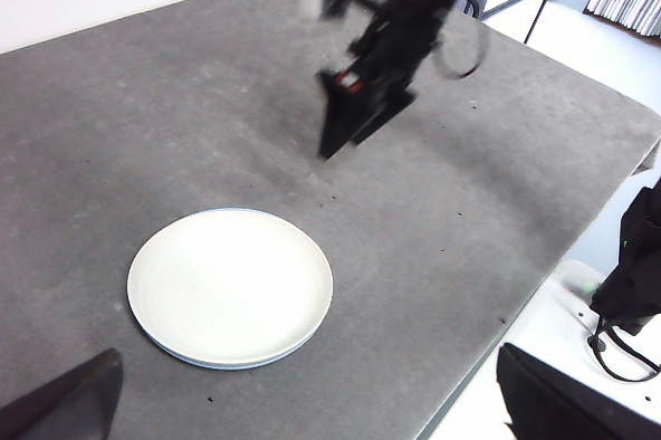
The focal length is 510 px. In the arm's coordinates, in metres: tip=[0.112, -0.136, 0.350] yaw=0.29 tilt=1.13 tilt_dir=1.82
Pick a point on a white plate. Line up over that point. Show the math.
White plate: pixel (228, 286)
Going straight down, the gripper lands: below the picture
Gap right in the picture ~ -0.060 m
Gap up in the picture ~ 0.271 m
Picture right, in the arm's axes = (cos(yaw), sin(yaw)) = (cos(0.29), sin(0.29)) = (0.958, 0.286)
Picture up, in the arm's axes = (-sin(yaw), cos(yaw)) = (-0.286, 0.958)
Move = gap right * picture right + gap up * picture up = -0.060 * (0.958, 0.286) + 0.271 * (-0.286, 0.958) = (-0.135, 0.242) m
New position = tip + move = (0.112, -0.136) + (-0.135, 0.242) = (-0.023, 0.106) m
Length of the move = sqrt((-0.135)**2 + 0.242**2) = 0.277 m
Lined up already (within 0.02 m)? 0.277 >= 0.02, so no
